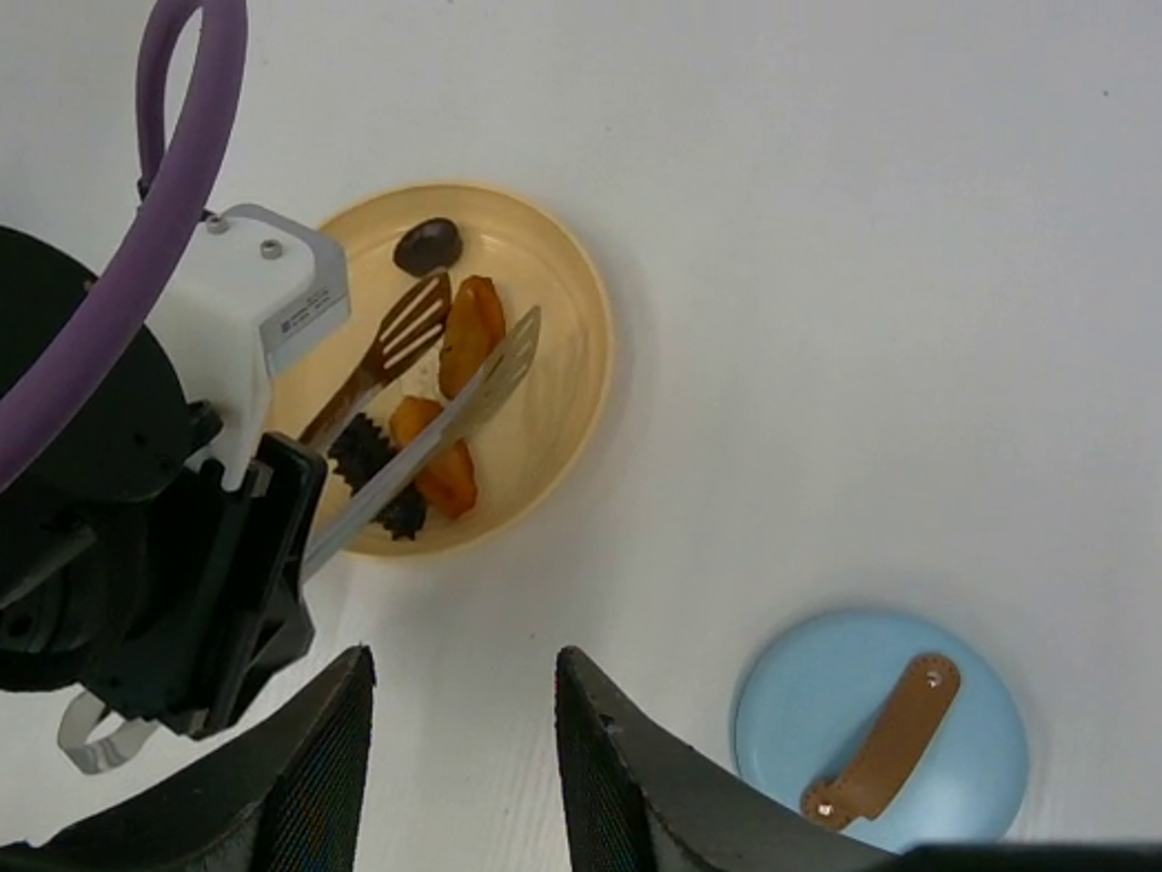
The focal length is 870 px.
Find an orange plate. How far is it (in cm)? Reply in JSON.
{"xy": [520, 245], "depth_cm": 43.9}
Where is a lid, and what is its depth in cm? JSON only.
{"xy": [817, 693], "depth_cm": 34.7}
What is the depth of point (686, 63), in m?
0.447
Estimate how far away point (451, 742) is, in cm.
40.2
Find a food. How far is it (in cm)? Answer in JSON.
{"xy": [475, 327], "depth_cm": 42.2}
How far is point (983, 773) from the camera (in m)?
0.328
